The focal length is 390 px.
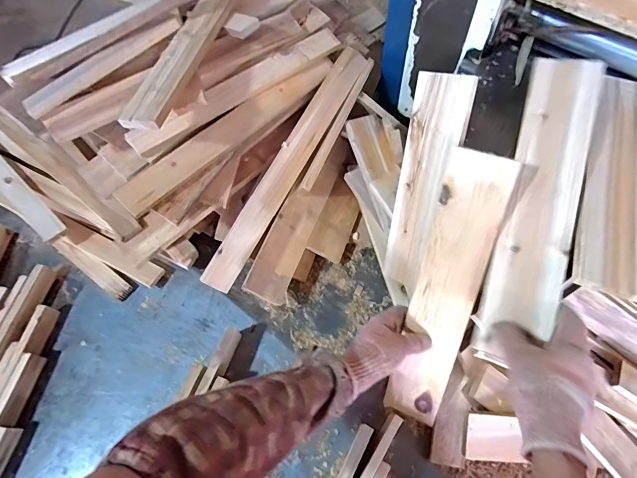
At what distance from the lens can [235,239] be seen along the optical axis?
65.5 cm

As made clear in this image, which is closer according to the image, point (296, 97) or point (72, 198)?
point (296, 97)

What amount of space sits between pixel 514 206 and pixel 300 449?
0.466 metres

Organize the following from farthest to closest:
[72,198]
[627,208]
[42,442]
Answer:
[72,198]
[42,442]
[627,208]

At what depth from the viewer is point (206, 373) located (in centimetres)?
59.8

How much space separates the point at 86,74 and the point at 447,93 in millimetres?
533

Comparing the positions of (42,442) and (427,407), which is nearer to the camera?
(427,407)

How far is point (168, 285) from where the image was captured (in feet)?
2.400

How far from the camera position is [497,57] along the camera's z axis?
22.95 inches

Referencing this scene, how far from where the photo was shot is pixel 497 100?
0.548 meters

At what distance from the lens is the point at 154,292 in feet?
2.381

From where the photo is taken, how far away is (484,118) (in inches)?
21.03

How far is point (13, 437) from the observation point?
61.9cm

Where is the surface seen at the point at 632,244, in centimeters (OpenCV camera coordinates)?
(35.5, 0.6, 41.9)

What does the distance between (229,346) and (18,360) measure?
342mm

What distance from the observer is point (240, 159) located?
0.701 metres

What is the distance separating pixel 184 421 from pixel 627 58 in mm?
707

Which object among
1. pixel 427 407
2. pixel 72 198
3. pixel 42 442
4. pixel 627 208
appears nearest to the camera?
pixel 627 208

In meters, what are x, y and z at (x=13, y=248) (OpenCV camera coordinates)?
(-0.591, 0.018, 0.792)

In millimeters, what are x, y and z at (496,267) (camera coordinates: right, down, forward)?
(218, 35, 462)

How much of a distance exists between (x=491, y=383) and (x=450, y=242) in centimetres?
20.4

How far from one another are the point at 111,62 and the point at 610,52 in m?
0.737

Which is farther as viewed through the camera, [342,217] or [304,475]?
[342,217]
